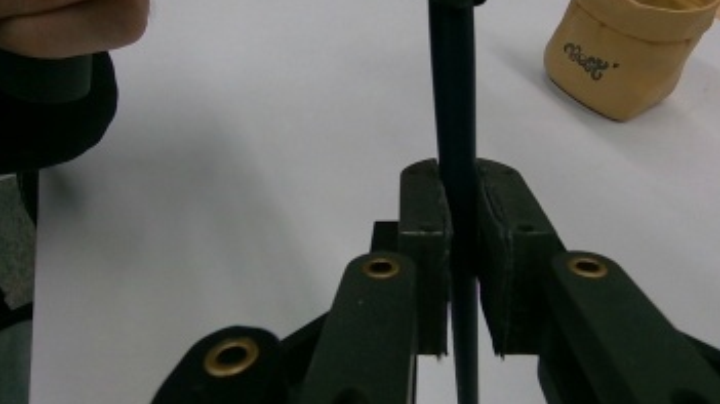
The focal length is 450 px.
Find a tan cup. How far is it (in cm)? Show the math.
Location: (630, 29)
Opposite edges: (571, 3), (684, 60)
Span in pixels = sqrt((684 - 571)^2 + (60 - 3)^2) = 127 px
Real span ≈ 7.4 cm
Depth = focal length * real span / span in pixels = 450 * 7.4 / 127 = 26.2 cm
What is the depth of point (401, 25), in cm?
36.2
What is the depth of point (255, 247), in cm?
21.3
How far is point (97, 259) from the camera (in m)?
0.21
